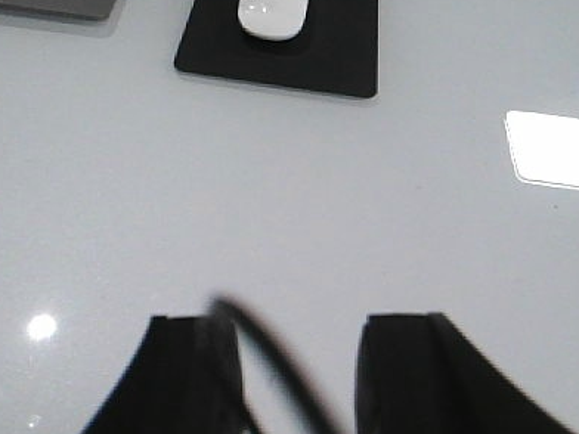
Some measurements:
Where along the depth axis is pixel (383, 40), counting from the camera? Answer in millimeters. No need to be exact.

626 millimeters

From where this photo was taken, how far away is pixel (172, 27)? Answer in millimeters. No need to be exact.

604 millimeters

Find the depth of pixel (124, 306). Answer in millimeters. No need to be exact.

422 millimeters

need distance pixel (124, 306) to pixel (172, 27)
Answer in millimeters. No need to be exact.

278 millimeters

camera to pixel (188, 324) distance pls
Answer in millimeters. No need to be exact.

104 millimeters

Identify the one closer to the camera: pixel (110, 425) or pixel (89, 288).

pixel (110, 425)

Not the pixel distance, the real one: how far is pixel (89, 288) from pixel (110, 425)? Answer in millimeters. No need to be exact.

357 millimeters

Estimate, in the real 3D scene, the distance from pixel (65, 428) to pixel (383, 40). Answer in millimeters. No need to be exact.

411 millimeters

